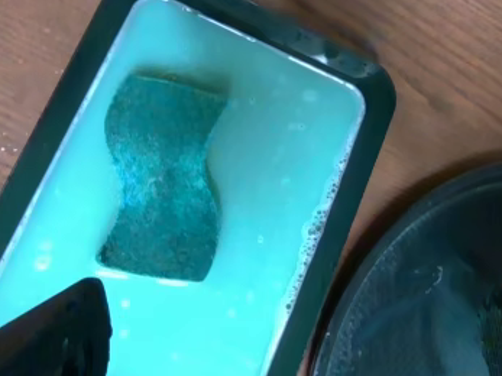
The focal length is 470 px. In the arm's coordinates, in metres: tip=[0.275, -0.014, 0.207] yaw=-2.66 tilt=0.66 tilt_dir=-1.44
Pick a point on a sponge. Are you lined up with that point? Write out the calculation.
Sponge: at (165, 180)
Going straight down, the gripper lands at: (208, 242)
Error right in the picture: about -0.026 m
Error up in the picture: about 0.036 m
Picture right, in the arm's axes = (cos(yaw), sin(yaw)) = (cos(-2.66), sin(-2.66)) = (-0.886, -0.463)
Picture up, in the arm's axes = (-sin(yaw), cos(yaw)) = (0.463, -0.886)
Move = error right * picture right + error up * picture up = -0.026 * (-0.886, -0.463) + 0.036 * (0.463, -0.886) = (0.040, -0.020) m
New position = tip + move = (0.275, -0.014) + (0.040, -0.020) = (0.315, -0.034) m
Distance to move = sqrt(0.040^2 + (-0.020)^2) = 0.045 m
Lined up (within 0.02 m)? 0.045 >= 0.02, so no
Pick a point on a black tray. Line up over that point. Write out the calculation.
Black tray: at (423, 284)
Going straight down, the gripper lands at: (208, 242)
Error right in the picture: about 0.151 m
Error up in the picture: about -0.030 m
Picture right, in the arm's axes = (cos(yaw), sin(yaw)) = (cos(-2.66), sin(-2.66)) = (-0.886, -0.463)
Picture up, in the arm's axes = (-sin(yaw), cos(yaw)) = (0.463, -0.886)
Move = error right * picture right + error up * picture up = 0.151 * (-0.886, -0.463) + (-0.030) * (0.463, -0.886) = (-0.148, -0.043) m
New position = tip + move = (0.275, -0.014) + (-0.148, -0.043) = (0.127, -0.057) m
Distance to move = sqrt((-0.148)^2 + (-0.043)^2) = 0.154 m
Lined up to begin with (within 0.02 m)? 0.154 >= 0.02, so no
